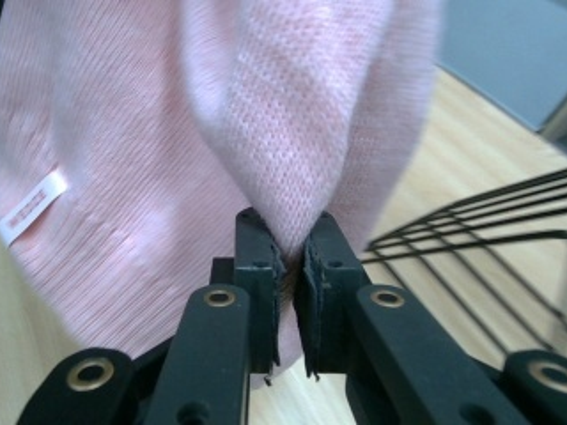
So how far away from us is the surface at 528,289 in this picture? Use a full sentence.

The distance between the camera and the surface at 528,289 comes out to 338 millimetres.

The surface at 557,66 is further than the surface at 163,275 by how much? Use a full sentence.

The distance from the camera to the surface at 557,66 minus the distance to the surface at 163,275 comes out to 1119 millimetres.

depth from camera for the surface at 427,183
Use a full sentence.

Seen from the camera, the surface at 427,183 lies at a depth of 399 millimetres.

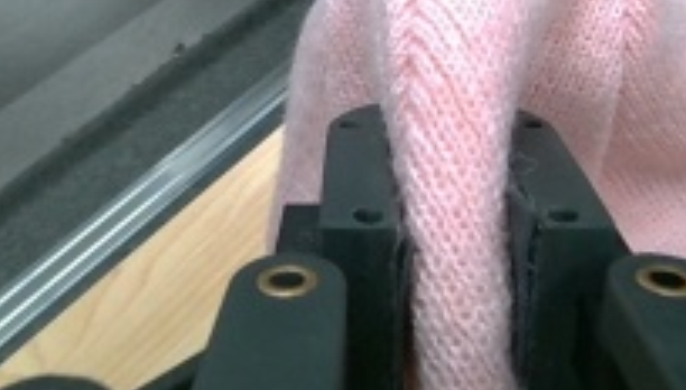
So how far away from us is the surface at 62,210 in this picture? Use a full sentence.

The distance between the camera and the surface at 62,210 comes out to 1285 millimetres.

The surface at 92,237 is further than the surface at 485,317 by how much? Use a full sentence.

The distance from the camera to the surface at 92,237 minus the distance to the surface at 485,317 comes out to 1149 millimetres.

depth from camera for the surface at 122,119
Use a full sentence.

Seen from the camera, the surface at 122,119 lies at a depth of 1408 millimetres.

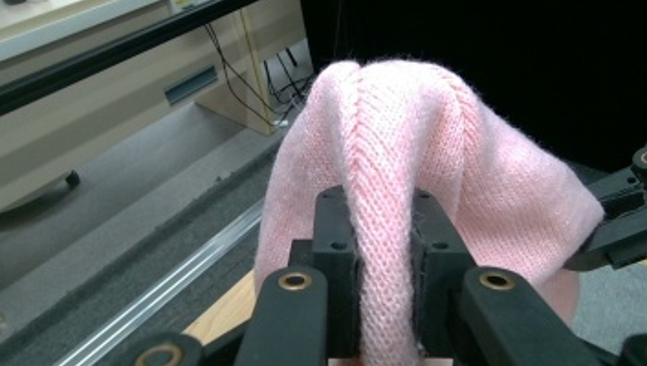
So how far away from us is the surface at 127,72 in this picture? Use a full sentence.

The distance between the camera and the surface at 127,72 comes out to 1242 millimetres.

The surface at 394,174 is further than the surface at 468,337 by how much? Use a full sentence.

The distance from the camera to the surface at 394,174 minus the distance to the surface at 468,337 comes out to 20 millimetres.

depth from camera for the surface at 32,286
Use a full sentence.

Seen from the camera, the surface at 32,286 lies at a depth of 1311 millimetres.

